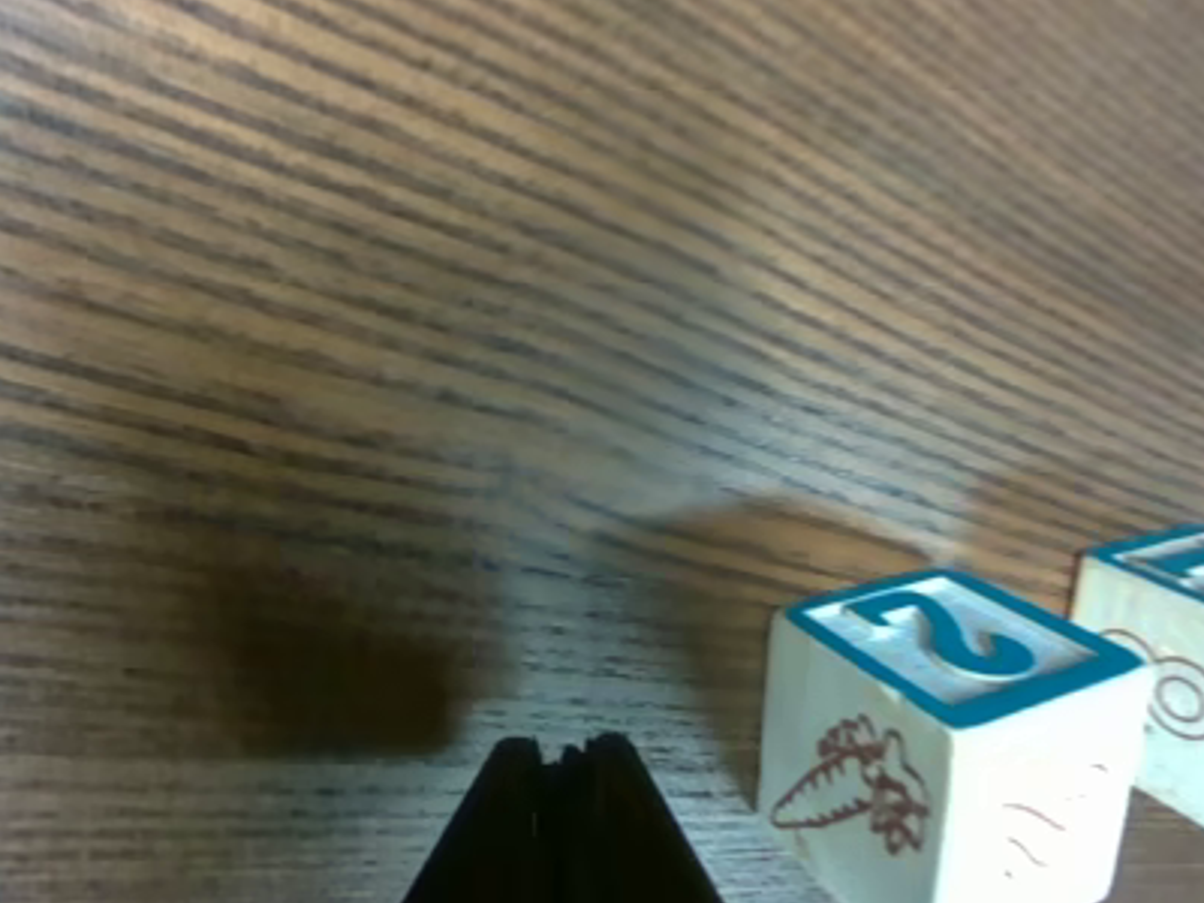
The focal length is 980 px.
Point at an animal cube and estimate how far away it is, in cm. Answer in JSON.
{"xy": [952, 708], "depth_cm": 9.5}
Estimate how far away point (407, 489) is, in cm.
9.2
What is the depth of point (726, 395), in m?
0.106
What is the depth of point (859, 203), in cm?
10.7
